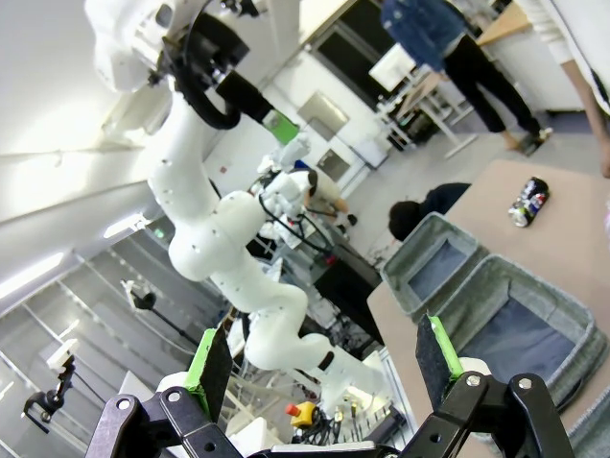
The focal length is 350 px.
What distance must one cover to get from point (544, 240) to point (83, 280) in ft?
13.11

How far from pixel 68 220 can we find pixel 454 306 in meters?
3.33

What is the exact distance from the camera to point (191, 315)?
4228 millimetres

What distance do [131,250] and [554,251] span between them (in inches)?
185.14

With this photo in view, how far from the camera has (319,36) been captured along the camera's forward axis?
5.16m

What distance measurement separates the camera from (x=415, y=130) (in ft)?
15.46

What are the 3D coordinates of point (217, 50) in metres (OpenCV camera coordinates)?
(-0.097, -0.199, 0.349)

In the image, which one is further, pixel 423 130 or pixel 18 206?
pixel 423 130

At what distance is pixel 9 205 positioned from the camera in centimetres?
179.7

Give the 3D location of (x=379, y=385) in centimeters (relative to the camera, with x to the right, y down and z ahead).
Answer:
(21.3, 44.4, 91.9)

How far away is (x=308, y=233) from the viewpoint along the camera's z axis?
219.6 centimetres

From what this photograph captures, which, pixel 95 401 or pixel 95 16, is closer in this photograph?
pixel 95 16

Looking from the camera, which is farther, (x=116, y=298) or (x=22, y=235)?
(x=116, y=298)

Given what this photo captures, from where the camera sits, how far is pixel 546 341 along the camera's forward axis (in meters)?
0.43

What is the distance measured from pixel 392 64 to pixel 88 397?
16.390 feet

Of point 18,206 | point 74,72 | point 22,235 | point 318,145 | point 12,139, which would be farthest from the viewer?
point 318,145

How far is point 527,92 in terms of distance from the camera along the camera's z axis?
241.4 cm

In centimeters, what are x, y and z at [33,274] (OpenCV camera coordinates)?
(-250.0, 39.3, 252.2)

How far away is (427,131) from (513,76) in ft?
7.73

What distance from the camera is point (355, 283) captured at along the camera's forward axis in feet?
6.64

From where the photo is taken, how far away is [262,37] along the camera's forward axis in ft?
13.10

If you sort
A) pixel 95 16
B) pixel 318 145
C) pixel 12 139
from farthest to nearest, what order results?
pixel 318 145 > pixel 12 139 > pixel 95 16

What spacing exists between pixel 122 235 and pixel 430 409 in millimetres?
4660
